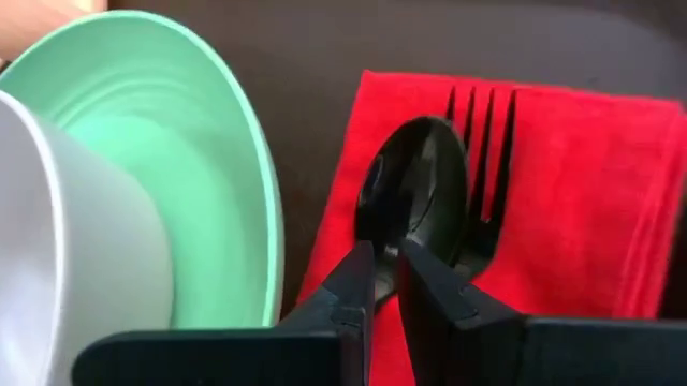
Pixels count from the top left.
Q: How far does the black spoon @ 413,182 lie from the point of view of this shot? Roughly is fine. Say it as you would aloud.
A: twelve centimetres
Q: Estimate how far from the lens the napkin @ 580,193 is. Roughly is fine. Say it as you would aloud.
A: eleven centimetres
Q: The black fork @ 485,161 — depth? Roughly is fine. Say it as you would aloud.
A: twelve centimetres
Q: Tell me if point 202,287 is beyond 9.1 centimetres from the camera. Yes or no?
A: yes
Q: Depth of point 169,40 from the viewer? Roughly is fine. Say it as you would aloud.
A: sixteen centimetres
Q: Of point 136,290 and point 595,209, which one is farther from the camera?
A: point 136,290
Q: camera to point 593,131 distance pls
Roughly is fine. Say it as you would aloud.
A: eleven centimetres
